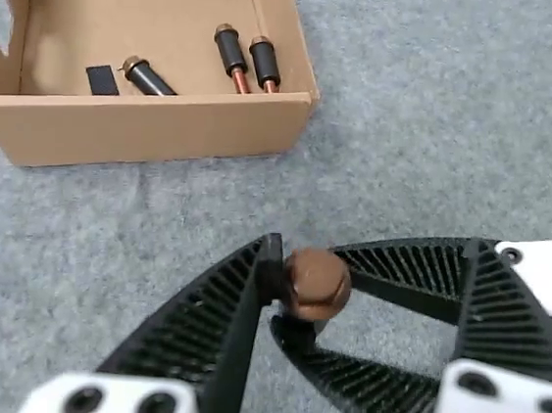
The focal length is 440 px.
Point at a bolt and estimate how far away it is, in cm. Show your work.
Pixel: (316, 285)
Opposite edges: (308, 321), (324, 248)
Span in the image = sqrt((324 - 308)^2 + (321 - 248)^2) = 75 px
True span ≈ 2.1 cm
Distance from the camera = focal length * true span / span in the image = 440 * 2.1 / 75 = 12.3 cm
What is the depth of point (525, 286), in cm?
10.1
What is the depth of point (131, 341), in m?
0.087
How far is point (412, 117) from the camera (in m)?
0.390
